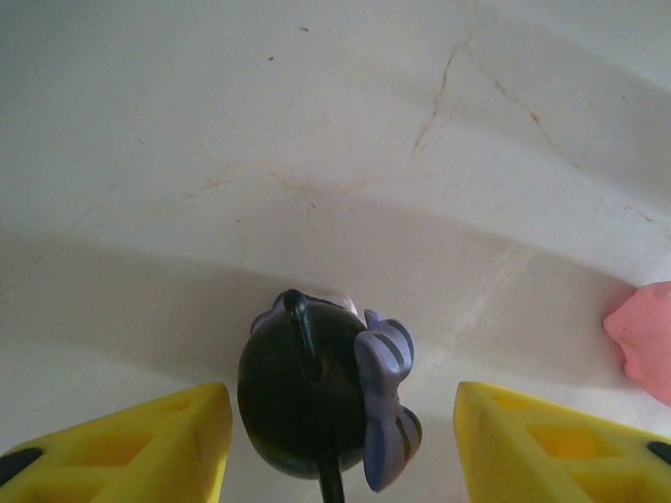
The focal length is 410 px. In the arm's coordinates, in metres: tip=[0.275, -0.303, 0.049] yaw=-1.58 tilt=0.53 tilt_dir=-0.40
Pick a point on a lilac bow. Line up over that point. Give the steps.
Lilac bow: at (383, 348)
Spot straight below the gripper: (342, 404)
Error right in the picture ≈ 0.003 m
Error up in the picture ≈ 0.017 m
Picture right, in the arm's axes = (cos(yaw), sin(yaw)) = (cos(-1.58), sin(-1.58)) = (-0.009, -1.000)
Picture up, in the arm's axes = (-sin(yaw), cos(yaw)) = (1.000, -0.009)
Move = error right × picture right + error up × picture up = 0.003 × (-0.009, -1.000) + 0.017 × (1.000, -0.009) = (0.017, -0.003) m
New position = tip + move = (0.275, -0.303) + (0.017, -0.003) = (0.292, -0.306) m
Length of the move = √(0.017² + (-0.003)²) = 0.017 m
Already lined up (within 0.02 m)? 0.017 < 0.02, so yes
